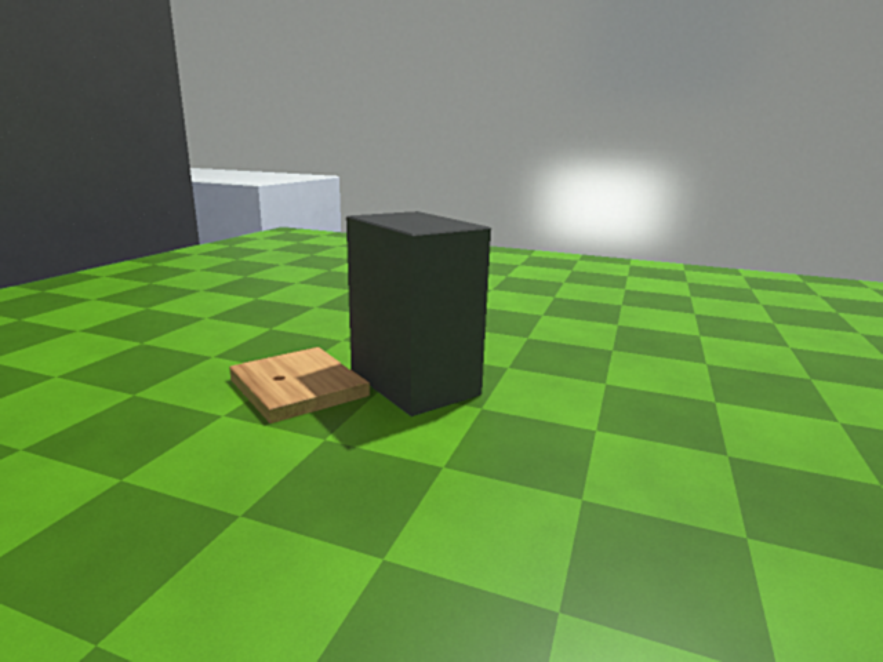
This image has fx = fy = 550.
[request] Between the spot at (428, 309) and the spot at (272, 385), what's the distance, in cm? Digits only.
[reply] 9.3
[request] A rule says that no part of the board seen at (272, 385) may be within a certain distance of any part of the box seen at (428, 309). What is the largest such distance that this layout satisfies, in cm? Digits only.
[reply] 0.5
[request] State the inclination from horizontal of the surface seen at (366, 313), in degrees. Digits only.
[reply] 90
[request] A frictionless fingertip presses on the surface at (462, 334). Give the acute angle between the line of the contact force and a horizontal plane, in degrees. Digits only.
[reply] 0
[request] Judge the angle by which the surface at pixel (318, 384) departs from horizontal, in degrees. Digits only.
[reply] 0
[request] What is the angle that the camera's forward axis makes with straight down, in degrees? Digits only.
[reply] 70
